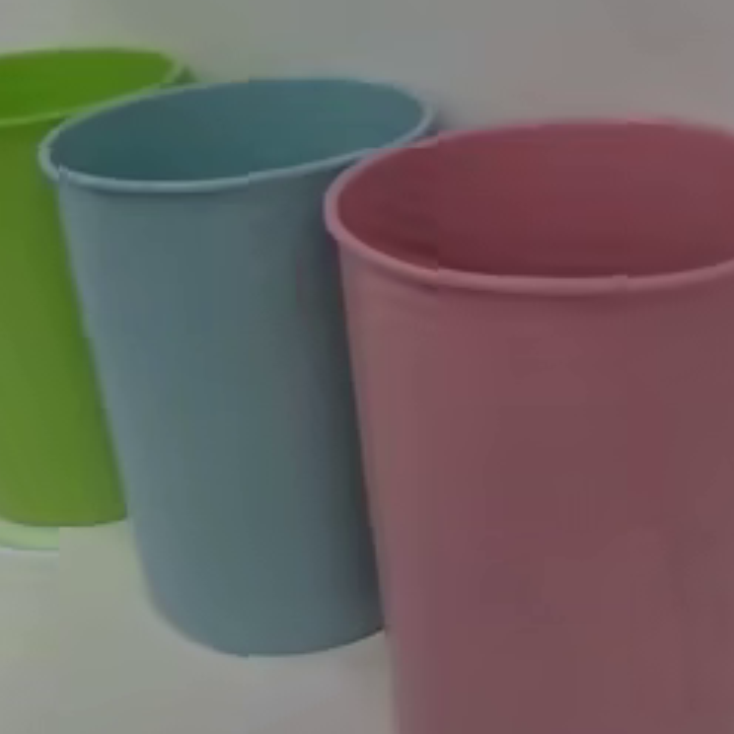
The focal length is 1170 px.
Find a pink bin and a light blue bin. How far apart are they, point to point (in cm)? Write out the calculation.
Pink bin: pixel (575, 406), depth ≈ 32.7 cm
Light blue bin: pixel (205, 267), depth ≈ 42.8 cm
Offset in the image plane ≈ 12.7 cm
Depth offset = 42.8 - 32.7 = 10.1 cm
Straight-line distance = √(offset in the image plane² + depth offset²) = √(12.7² + 10.1²) = 16.2 cm
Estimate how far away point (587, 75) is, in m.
0.46
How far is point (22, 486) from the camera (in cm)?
60.5
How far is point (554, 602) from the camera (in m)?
0.36
